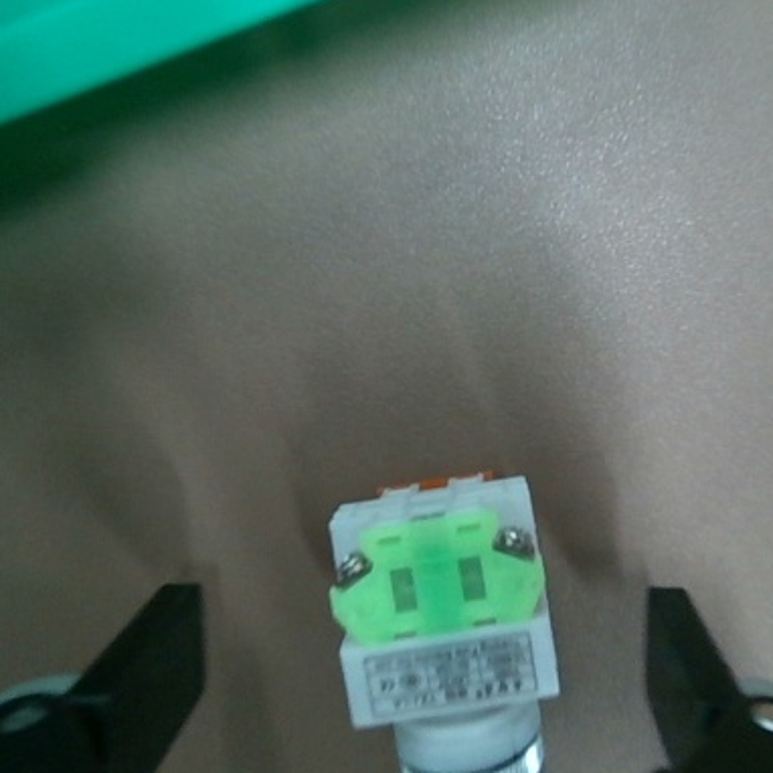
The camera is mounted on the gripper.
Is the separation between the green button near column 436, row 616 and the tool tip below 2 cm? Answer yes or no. no
